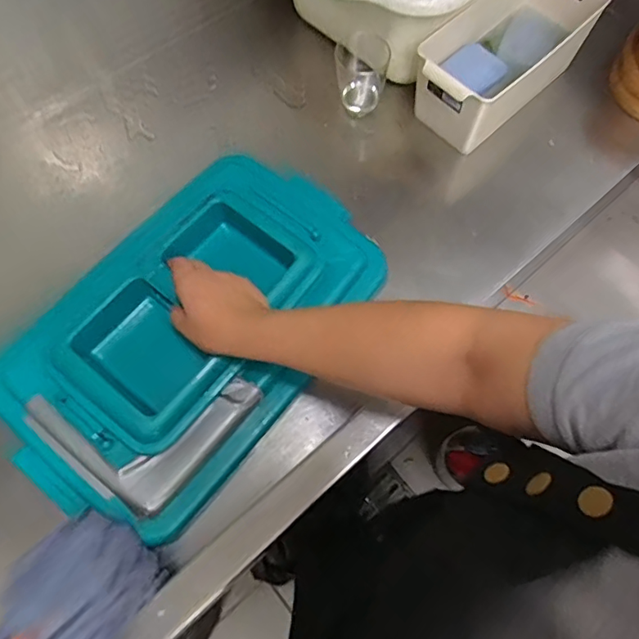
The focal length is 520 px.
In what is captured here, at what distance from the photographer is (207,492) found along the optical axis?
572 millimetres

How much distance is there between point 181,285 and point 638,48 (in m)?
0.732

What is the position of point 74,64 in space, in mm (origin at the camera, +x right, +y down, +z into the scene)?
(-357, -372, 746)

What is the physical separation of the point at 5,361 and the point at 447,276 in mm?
535

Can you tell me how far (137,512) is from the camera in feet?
1.785

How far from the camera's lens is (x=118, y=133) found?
29.84 inches

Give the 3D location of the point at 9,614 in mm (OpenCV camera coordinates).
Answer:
(-225, 212, 413)

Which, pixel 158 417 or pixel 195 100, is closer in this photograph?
pixel 158 417

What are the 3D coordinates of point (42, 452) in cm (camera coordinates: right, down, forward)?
(-29.0, 13.8, 57.8)

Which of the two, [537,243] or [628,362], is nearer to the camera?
[628,362]

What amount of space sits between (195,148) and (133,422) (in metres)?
0.420

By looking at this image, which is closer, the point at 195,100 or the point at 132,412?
the point at 132,412

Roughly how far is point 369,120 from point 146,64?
13.98 inches

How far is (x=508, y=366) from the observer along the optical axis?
0.374 meters

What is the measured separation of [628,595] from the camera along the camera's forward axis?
0.688 ft

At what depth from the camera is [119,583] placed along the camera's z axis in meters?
0.468

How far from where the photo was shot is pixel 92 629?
0.430 meters

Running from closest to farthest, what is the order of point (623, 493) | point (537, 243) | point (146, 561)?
point (623, 493), point (146, 561), point (537, 243)

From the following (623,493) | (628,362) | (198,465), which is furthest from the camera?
(198,465)

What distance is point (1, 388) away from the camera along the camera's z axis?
23.12 inches

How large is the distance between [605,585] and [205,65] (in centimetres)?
81.7

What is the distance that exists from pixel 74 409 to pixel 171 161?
38.1cm

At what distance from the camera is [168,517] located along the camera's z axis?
0.553 metres
